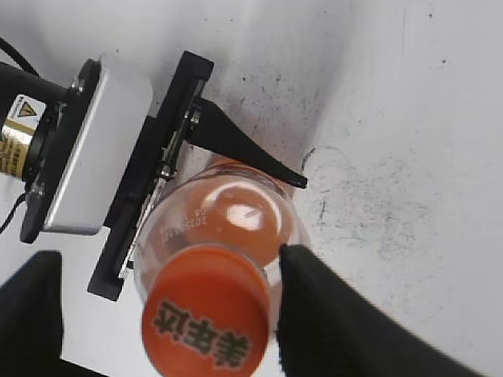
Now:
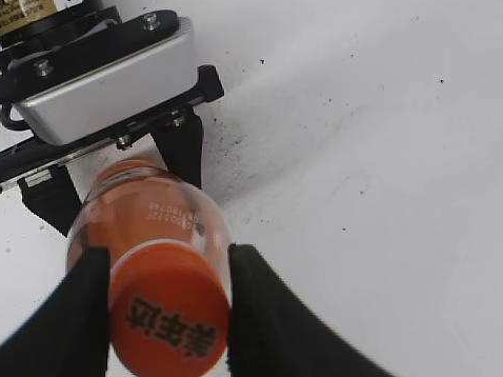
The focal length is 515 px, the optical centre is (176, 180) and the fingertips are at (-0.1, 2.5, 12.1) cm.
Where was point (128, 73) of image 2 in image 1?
[93, 137]
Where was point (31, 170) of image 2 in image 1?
[129, 248]
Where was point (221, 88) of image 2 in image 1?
[207, 60]
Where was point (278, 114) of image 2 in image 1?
[292, 24]
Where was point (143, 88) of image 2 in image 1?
[115, 138]
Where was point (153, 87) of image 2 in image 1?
[123, 128]
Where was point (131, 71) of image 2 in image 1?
[93, 134]
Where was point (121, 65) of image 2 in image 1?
[83, 138]
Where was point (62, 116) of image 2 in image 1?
[77, 211]
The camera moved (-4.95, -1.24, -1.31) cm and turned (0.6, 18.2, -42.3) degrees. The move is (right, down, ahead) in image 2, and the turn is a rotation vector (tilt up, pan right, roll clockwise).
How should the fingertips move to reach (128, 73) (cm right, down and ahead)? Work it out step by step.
Same point in image 1: (93, 137)
Lens distortion: small
Corrected for the turn = (93, 137) rotated by (-0.6, -18.2, 42.3) degrees = (-18, 28)
Disparity in x = -18 − 128 = -146 px
Pixels from centre = -18 − 176 = -194 px
Depth = (focal length × move right − pixels from centre × move ahead) ÷ disparity = (515 × (-4.95) − (-194) × (-1.31)) ÷ (-146) = (-2549.25 − 254.14) ÷ (-146) = -2803.39 ÷ (-146) = 19.2 cm
Right of the camera = (x − centre x) × depth ÷ focal length = (128 − 176) × 19.2 ÷ 515 = -1.8 cm
Down from the camera = (y − centre y) × depth ÷ focal length = (73 − 180) × 19.2 ÷ 515 = -4.0 cm
Offset = (right, down, depth) − fingertips = (-1.8, -4.0, 19.2) − (-0.1, 2.5, 12.1) = (-1.7, -6.5, 7.1) cm
Between the fingers? no
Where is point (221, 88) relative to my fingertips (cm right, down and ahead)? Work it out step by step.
Same point in image 1: (207, 60)
Lens distortion: small
Corrected for the turn = (207, 60) rotated by (-0.6, -18.2, 42.3) degrees = (128, 59)
Disparity in x = 128 − 221 = -93 px
Pixels from centre = 128 − 176 = -48 px
Depth = (focal length × move right − pixels from centre × move ahead) ÷ disparity = (515 × (-4.95) − (-48) × (-1.31)) ÷ (-93) = (-2549.25 − 62.88) ÷ (-93) = -2612.13 ÷ (-93) = 28.1 cm
Right of the camera = (x − centre x) × depth ÷ focal length = (221 − 176) × 28.1 ÷ 515 = 2.5 cm
Down from the camera = (y − centre y) × depth ÷ focal length = (88 − 180) × 28.1 ÷ 515 = -5.0 cm
Offset = (right, down, depth) − fingertips = (2.5, -5.0, 28.1) − (-0.1, 2.5, 12.1) = (2.6, -7.5, 16.0) cm
Between the fingers? no
